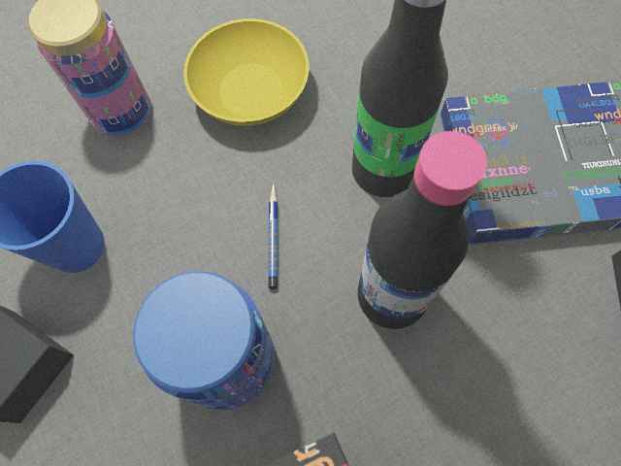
**Question:** Compute the depth of the jar @ (204, 341) in camera coordinates.
Options: 33.1 centimeters | 69.6 centimeters | 15.7 centimeters
**Answer:** 33.1 centimeters

**Question:** Compute the depth of pixel (16, 244) in camera coordinates.
Options: 42.8 centimeters | 28.0 centimeters
**Answer:** 42.8 centimeters

**Question:** Compute the depth of the cup @ (40, 212) in camera coordinates.
Options: 46.0 centimeters | 29.6 centimeters
**Answer:** 46.0 centimeters

**Question:** Compute the depth of the bowl @ (246, 72) in camera coordinates.
Options: 36.6 centimeters | 24.5 centimeters | 54.5 centimeters | 16.5 centimeters
**Answer:** 54.5 centimeters

**Question:** Compute the depth of the pen @ (273, 242) in camera coordinates.
Options: 47.3 centimeters | 66.8 centimeters
**Answer:** 47.3 centimeters

**Question:** Compute the depth of pixel (490, 135) in camera coordinates.
Options: 23.7 centimeters | 48.5 centimeters
**Answer:** 48.5 centimeters

